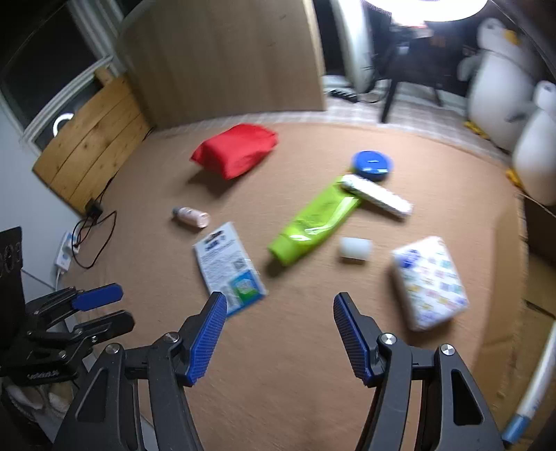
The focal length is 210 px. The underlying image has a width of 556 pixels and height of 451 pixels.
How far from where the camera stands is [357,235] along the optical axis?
218 millimetres

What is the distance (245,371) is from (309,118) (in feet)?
1.343

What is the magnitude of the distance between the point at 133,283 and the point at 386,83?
643 mm

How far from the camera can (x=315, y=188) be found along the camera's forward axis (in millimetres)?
264

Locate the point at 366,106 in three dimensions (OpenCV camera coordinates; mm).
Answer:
(173, -264, 336)

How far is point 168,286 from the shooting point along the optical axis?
0.835 feet

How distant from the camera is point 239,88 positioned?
379 mm

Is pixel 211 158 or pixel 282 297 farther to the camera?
pixel 211 158

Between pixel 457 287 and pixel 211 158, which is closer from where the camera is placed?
pixel 457 287

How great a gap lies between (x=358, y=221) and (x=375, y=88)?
35.3 cm

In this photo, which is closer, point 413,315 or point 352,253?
point 413,315

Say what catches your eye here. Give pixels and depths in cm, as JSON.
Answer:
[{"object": "tan bedspread", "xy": [313, 364], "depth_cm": 16.9}]

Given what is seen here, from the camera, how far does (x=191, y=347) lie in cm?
7.0

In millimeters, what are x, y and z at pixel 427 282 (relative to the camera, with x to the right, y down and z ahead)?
(125, 36, 146)

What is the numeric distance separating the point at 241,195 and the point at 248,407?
265 mm

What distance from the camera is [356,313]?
0.305 feet

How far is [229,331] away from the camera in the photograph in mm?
206

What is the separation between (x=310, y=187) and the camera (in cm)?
26.7
